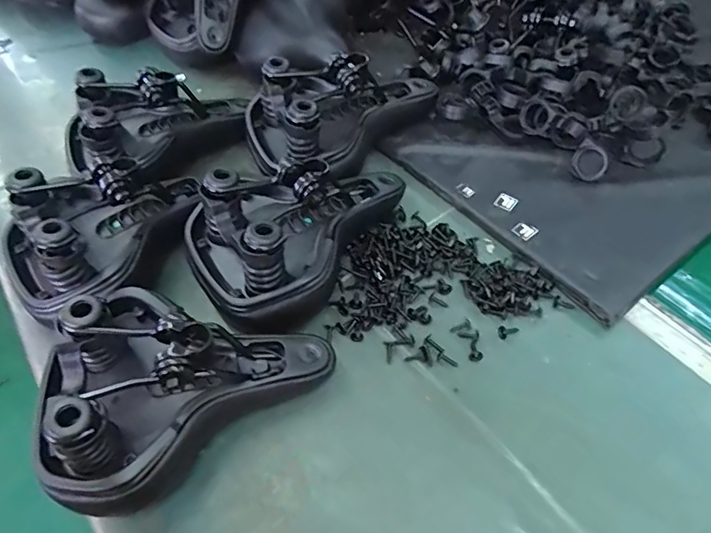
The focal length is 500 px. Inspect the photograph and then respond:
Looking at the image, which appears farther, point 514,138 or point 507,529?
point 514,138

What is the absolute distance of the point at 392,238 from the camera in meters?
0.579

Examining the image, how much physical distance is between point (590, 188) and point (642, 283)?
0.135 m

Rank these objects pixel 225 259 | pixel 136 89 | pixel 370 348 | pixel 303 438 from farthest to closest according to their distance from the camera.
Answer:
1. pixel 136 89
2. pixel 225 259
3. pixel 370 348
4. pixel 303 438

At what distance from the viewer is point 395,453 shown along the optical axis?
0.445 m

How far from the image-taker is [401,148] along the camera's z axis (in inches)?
25.98

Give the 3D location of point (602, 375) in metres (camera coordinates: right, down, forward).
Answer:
(0.232, 0.103, 0.473)

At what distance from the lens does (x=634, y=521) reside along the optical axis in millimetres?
402

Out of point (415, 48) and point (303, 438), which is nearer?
point (303, 438)

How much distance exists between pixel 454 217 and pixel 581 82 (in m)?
0.252

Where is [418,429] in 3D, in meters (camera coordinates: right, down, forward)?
(0.057, 0.148, 0.456)

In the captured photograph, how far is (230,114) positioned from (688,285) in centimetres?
59.3

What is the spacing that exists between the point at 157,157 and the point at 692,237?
1.974 feet

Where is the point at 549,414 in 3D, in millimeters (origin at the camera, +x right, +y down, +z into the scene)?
(176, 135, 457)

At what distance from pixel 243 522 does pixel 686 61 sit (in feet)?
2.680

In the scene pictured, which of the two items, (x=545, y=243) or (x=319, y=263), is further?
(x=545, y=243)

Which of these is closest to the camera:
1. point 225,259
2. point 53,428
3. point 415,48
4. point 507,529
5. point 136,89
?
point 53,428

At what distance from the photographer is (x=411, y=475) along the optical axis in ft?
1.429

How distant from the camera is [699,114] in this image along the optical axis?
64.1 centimetres

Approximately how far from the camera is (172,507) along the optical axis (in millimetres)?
427

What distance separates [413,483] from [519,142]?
17.13 inches

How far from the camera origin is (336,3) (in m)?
0.736

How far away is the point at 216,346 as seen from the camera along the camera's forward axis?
17.75 inches
